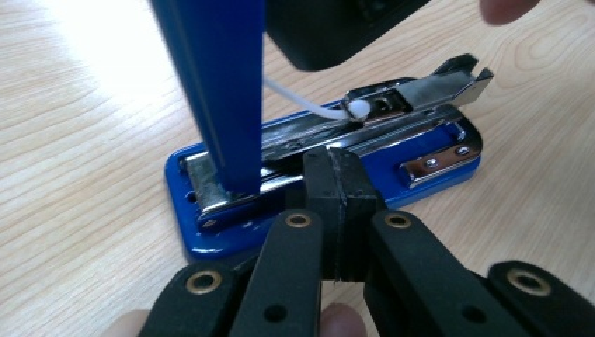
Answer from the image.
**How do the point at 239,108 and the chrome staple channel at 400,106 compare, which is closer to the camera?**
It's the point at 239,108.

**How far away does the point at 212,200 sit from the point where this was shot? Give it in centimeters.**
It's 10.2 cm away.

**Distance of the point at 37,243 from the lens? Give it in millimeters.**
It's 104 mm away.

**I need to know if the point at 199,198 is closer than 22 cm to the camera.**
yes

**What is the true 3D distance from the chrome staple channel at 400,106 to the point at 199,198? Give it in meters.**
Roughly 0.082 m.

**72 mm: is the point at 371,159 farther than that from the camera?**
yes

